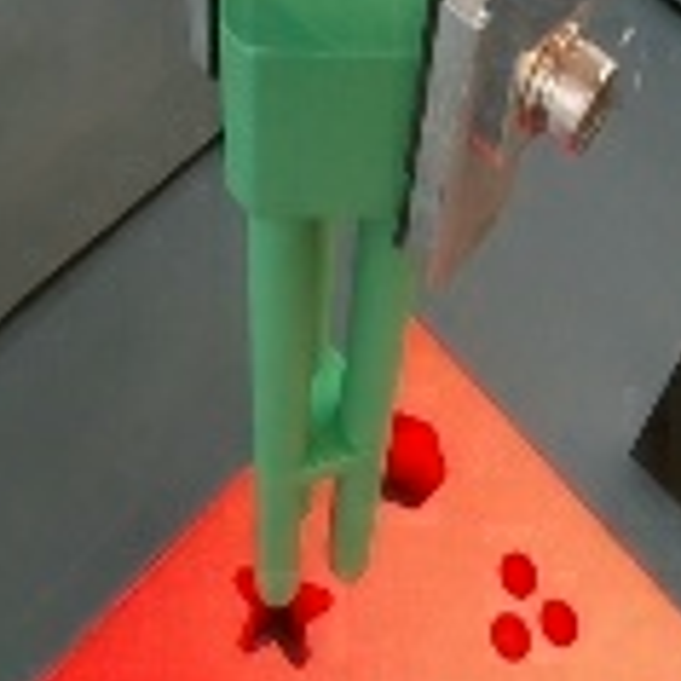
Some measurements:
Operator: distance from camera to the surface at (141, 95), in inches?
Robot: Maybe 18.8 in.
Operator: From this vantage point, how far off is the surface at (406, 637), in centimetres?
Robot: Estimated at 34.6 cm.
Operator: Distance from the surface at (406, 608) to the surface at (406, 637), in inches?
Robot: approx 0.3 in
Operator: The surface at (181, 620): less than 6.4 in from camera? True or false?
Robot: False.
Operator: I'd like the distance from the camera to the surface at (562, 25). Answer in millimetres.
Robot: Depth: 120 mm.
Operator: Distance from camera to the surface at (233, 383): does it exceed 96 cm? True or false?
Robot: False.
